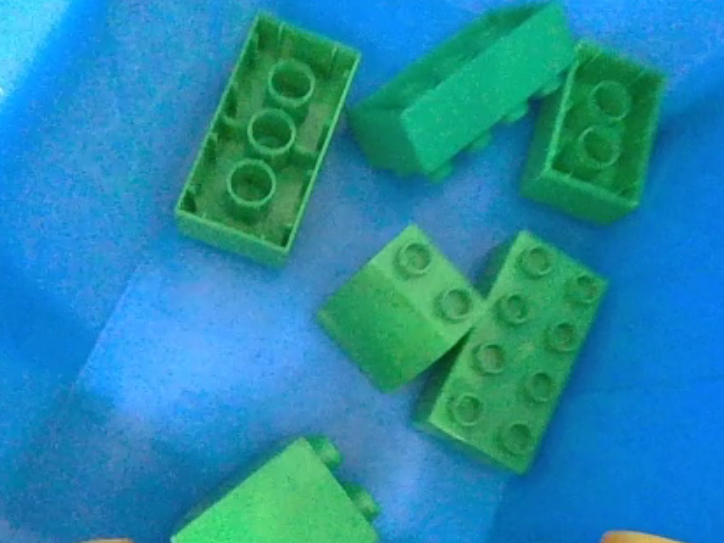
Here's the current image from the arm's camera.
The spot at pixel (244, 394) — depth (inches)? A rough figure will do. 8 in.
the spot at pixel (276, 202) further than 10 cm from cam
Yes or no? Yes.
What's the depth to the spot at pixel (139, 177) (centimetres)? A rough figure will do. 16 cm.
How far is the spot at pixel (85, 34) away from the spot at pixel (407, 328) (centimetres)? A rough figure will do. 11 cm.
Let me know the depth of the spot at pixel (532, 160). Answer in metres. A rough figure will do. 0.22 m.
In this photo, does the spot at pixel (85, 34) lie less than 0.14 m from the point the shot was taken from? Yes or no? Yes.
